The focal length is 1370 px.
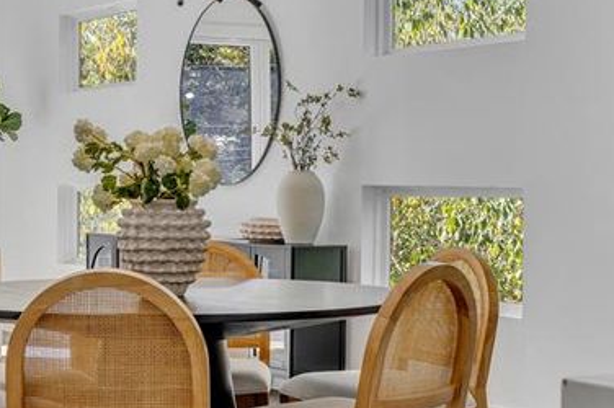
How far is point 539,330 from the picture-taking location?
17.9 ft

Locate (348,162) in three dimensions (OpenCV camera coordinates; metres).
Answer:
(0.19, -0.19, 6.37)

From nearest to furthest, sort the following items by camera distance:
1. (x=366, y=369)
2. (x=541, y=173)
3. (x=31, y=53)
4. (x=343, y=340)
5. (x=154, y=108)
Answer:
1. (x=366, y=369)
2. (x=541, y=173)
3. (x=343, y=340)
4. (x=154, y=108)
5. (x=31, y=53)

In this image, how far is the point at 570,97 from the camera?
528cm

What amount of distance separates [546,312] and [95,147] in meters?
2.38

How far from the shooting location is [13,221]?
9556mm

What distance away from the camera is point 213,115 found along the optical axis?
7376 millimetres

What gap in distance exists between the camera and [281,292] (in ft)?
12.9

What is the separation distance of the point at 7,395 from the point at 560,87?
9.83 feet

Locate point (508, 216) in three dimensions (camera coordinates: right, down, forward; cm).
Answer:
(82, 5, 571)

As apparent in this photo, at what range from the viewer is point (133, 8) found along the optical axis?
836 cm

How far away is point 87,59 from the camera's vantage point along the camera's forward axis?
29.2 ft

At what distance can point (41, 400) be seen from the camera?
117 inches

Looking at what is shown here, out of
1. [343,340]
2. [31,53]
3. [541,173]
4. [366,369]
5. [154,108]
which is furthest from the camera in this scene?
[31,53]

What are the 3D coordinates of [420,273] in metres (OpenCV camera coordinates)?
(0.25, 0.16, 3.12)

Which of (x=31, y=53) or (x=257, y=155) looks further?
(x=31, y=53)

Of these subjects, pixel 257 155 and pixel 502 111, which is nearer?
pixel 502 111

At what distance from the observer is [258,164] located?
7.02m

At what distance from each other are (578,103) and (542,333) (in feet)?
2.99

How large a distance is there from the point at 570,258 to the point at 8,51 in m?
5.54

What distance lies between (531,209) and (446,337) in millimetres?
2189

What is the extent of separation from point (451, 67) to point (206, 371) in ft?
10.3

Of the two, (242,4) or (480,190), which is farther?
(242,4)
